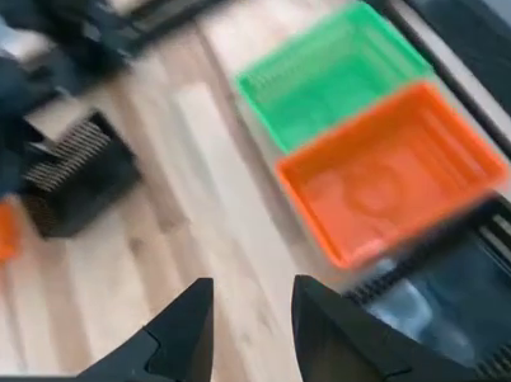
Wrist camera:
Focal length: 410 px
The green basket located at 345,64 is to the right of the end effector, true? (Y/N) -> Y
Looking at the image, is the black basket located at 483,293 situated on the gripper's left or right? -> Right
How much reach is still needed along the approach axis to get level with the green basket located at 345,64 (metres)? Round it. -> About 0.39 m
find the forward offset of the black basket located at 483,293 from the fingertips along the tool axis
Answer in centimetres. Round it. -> About 22 cm
